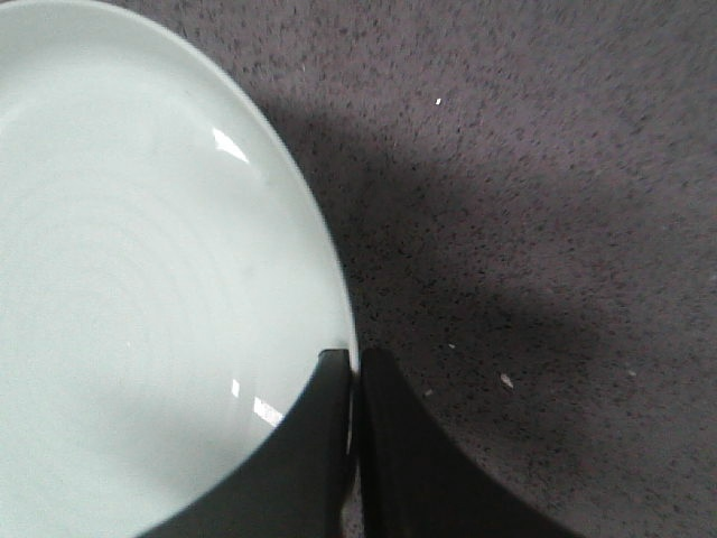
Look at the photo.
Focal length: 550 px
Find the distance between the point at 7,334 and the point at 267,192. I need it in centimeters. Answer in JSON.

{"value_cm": 9.2}

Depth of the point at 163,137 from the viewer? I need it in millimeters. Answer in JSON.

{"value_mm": 156}

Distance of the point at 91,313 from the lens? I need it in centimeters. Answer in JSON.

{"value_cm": 16.1}

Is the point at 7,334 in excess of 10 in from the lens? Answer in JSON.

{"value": false}

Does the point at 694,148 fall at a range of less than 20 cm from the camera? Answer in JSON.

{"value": false}

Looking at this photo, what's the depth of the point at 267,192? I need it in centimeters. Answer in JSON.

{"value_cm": 14.2}

